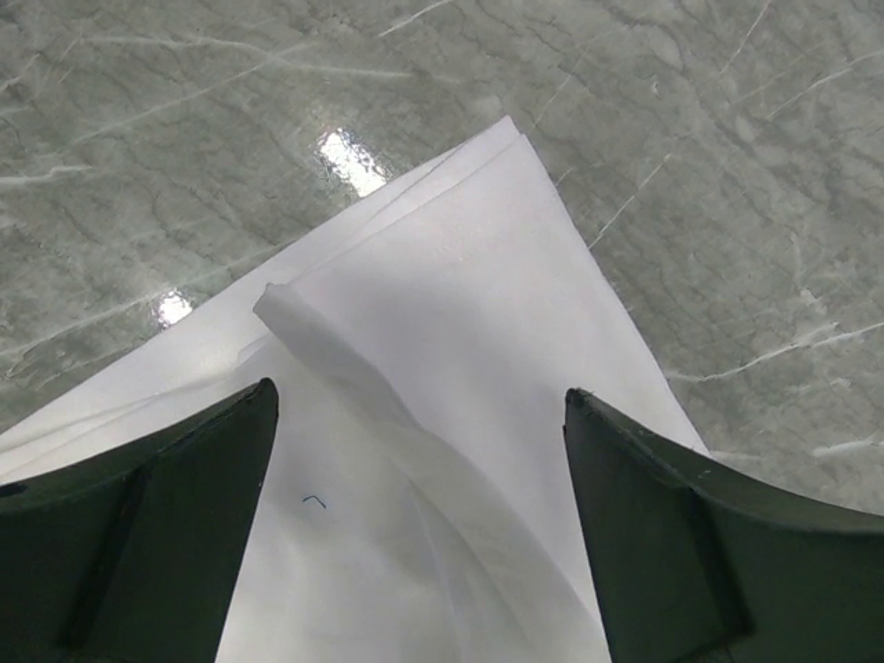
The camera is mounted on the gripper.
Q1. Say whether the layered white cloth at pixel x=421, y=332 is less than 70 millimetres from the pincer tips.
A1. Yep.

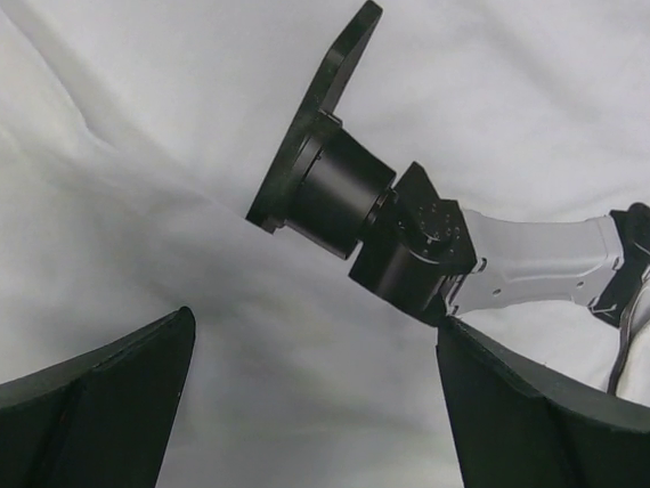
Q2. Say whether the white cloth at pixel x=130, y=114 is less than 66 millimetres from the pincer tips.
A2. Nope.

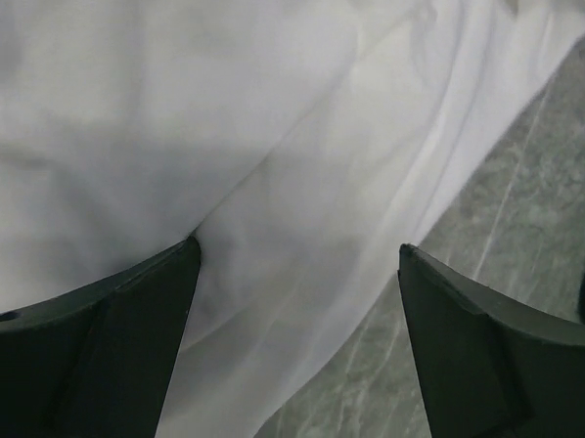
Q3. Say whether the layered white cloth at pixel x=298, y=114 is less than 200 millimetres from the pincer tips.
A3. Yep.

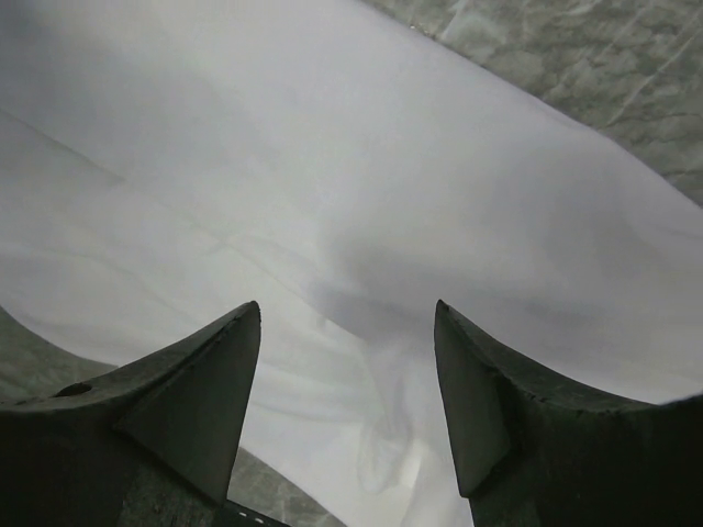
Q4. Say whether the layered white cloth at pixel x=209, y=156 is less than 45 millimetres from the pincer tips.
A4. Nope.

